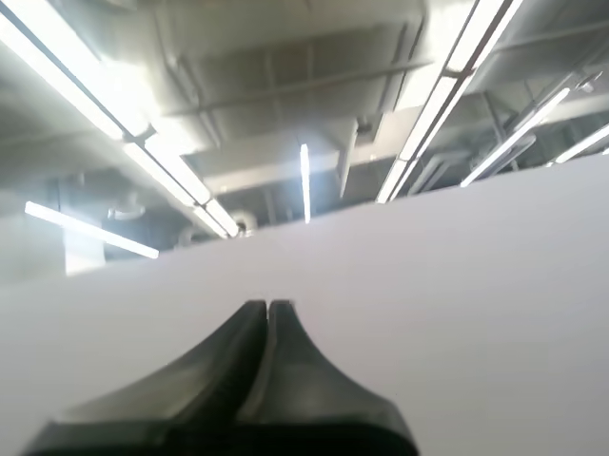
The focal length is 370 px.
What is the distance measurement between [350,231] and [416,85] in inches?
87.84

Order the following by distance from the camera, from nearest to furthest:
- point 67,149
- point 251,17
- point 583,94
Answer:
point 251,17 → point 67,149 → point 583,94

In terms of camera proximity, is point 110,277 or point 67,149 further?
point 67,149

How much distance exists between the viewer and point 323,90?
227.2 cm

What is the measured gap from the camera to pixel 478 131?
3839mm

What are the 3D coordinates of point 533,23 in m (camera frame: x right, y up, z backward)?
(1.258, 1.157, -2.074)

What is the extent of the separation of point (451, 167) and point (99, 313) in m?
4.442

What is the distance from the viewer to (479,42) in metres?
1.849

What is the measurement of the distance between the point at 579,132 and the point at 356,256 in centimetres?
410.5

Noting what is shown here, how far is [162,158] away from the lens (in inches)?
98.89

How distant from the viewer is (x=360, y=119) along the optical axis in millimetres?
3230

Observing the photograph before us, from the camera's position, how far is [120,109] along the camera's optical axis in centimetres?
188.3

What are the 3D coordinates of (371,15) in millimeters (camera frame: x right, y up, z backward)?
(296, 1038, -1800)

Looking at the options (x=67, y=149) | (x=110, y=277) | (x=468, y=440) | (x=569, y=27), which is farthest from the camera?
(x=67, y=149)

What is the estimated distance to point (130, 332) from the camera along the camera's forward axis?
484 mm

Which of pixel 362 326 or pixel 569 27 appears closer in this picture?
pixel 362 326

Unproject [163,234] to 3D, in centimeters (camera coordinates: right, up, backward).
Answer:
(-170.7, -8.4, -425.9)

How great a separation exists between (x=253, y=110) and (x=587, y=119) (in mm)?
3166

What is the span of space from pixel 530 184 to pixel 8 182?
3.332 metres

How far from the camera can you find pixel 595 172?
0.493 metres

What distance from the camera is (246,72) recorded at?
79.39 inches

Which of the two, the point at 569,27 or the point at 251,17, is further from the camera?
the point at 569,27

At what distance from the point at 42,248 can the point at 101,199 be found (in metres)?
0.744
